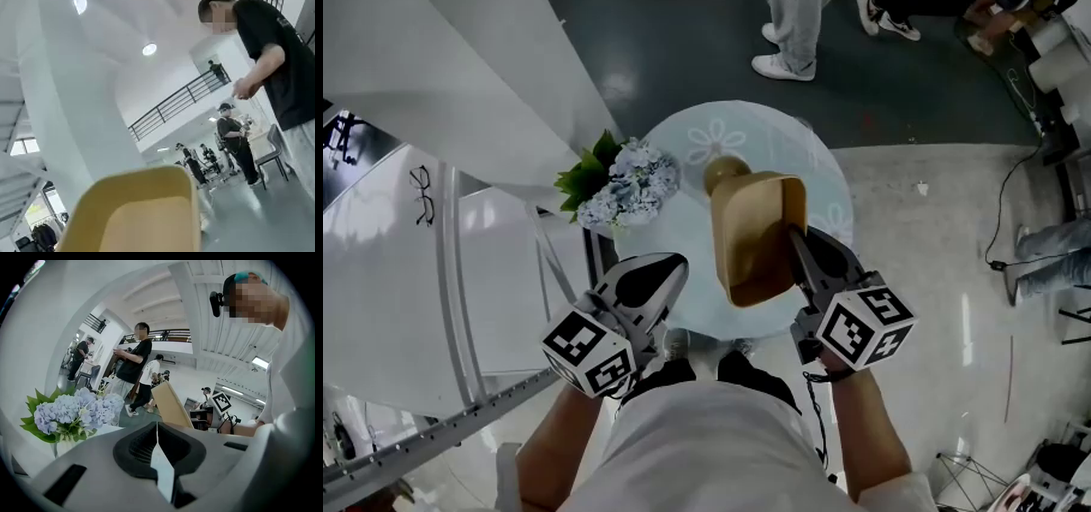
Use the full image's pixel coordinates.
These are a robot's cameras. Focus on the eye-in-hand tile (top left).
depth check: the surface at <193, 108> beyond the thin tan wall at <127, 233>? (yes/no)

Yes.

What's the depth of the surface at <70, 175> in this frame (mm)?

479

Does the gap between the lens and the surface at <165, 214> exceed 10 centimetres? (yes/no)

Yes.

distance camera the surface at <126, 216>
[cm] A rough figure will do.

15

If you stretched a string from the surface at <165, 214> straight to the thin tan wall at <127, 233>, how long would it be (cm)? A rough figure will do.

4

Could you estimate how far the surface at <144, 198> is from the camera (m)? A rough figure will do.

0.16

